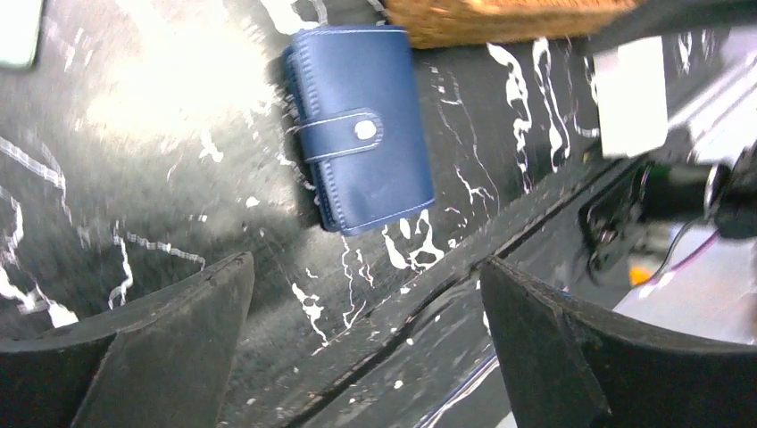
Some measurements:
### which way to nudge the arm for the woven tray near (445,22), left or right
right

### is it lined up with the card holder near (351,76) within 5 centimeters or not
yes

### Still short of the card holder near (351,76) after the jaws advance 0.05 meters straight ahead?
yes

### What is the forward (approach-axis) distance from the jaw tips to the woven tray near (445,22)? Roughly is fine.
approximately 5 inches

